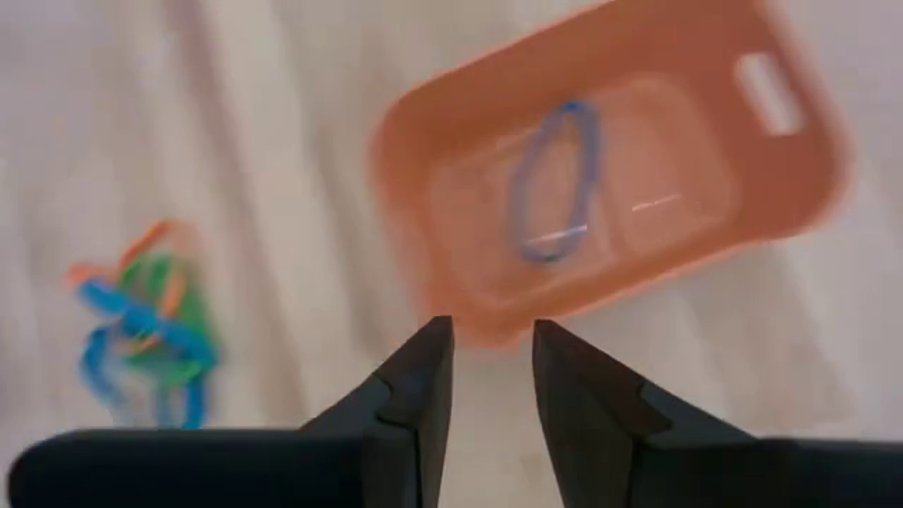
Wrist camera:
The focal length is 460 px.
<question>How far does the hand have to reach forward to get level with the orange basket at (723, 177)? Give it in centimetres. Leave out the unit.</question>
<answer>10.7</answer>
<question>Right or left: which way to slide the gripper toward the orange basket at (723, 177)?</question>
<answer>right</answer>
